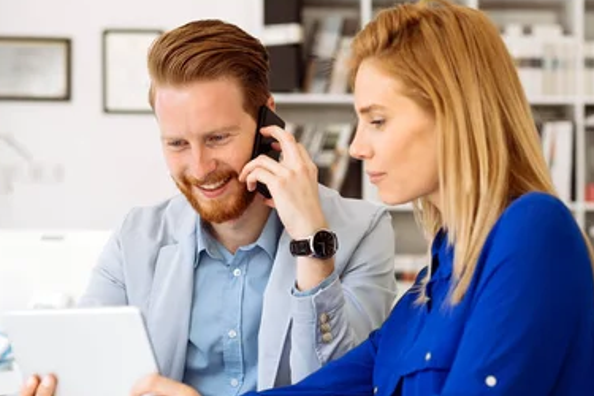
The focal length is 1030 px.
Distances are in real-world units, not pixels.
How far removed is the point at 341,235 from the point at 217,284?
0.76 ft

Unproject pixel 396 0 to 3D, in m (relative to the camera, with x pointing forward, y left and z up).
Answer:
(4.22, -0.41, 0.81)

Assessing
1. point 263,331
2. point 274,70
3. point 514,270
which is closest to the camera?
point 514,270

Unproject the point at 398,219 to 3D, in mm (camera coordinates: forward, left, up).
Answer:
(4311, -427, -90)

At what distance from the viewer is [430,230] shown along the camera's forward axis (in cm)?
143

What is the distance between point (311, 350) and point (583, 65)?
2.86 m

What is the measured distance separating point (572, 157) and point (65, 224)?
2155 mm

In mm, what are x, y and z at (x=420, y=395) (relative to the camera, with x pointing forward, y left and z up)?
(1211, -147, -235)

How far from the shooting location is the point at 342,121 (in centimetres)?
435

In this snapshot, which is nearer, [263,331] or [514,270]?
[514,270]

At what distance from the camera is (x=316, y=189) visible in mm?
1685

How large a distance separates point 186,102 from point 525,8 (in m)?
2.95

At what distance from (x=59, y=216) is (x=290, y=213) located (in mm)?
3006

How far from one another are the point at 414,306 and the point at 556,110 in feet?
10.2

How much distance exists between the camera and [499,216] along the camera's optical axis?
119cm

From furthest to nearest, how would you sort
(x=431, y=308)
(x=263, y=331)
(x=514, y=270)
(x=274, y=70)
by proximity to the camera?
(x=274, y=70) → (x=263, y=331) → (x=431, y=308) → (x=514, y=270)

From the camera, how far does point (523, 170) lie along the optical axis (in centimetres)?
124

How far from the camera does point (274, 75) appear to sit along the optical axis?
4.09 meters

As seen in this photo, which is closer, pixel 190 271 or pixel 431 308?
pixel 431 308

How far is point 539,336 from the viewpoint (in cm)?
107

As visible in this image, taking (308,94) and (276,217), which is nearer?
(276,217)

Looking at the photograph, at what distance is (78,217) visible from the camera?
447cm

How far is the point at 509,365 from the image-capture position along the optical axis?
3.47ft
